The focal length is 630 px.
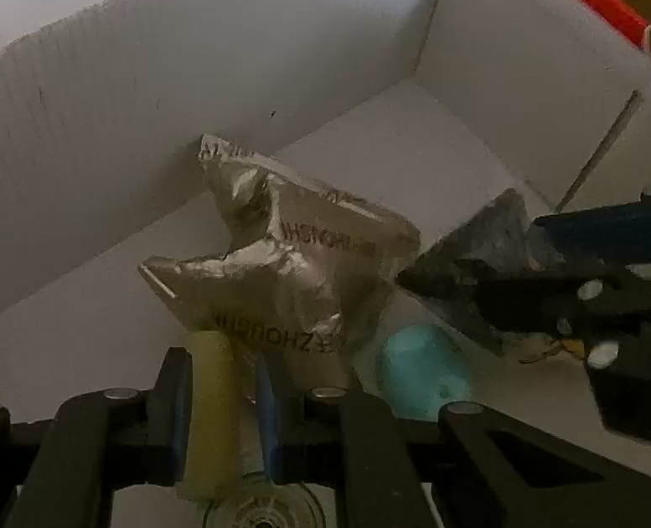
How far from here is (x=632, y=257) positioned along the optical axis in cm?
18.1

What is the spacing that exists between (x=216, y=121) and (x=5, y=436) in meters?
0.17

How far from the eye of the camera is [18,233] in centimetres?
19.6

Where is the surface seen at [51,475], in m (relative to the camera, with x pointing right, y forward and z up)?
(-0.035, 0.074, -0.029)

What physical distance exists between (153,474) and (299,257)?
10.7 cm

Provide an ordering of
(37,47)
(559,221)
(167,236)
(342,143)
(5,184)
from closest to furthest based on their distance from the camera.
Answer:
(37,47) < (5,184) < (559,221) < (167,236) < (342,143)

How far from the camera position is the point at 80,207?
211mm

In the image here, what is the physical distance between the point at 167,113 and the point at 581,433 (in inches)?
7.96

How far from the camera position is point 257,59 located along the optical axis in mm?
221

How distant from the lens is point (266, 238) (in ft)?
0.67

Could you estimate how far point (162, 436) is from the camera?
0.346 feet

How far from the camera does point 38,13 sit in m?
0.31

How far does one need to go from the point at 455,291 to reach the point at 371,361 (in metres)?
0.05

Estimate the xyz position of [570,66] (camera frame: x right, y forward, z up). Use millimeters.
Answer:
(103, 235, 78)

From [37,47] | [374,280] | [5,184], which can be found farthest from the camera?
[374,280]

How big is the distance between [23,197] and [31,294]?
0.181 feet

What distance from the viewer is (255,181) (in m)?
0.21

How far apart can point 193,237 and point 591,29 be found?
180 mm

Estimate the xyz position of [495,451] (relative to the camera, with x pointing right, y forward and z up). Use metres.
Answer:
(0.026, 0.088, -0.028)

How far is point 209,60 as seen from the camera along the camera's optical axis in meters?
0.20

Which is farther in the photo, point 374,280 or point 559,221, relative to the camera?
point 374,280

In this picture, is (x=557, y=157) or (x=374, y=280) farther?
(x=557, y=157)

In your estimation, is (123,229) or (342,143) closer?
(123,229)
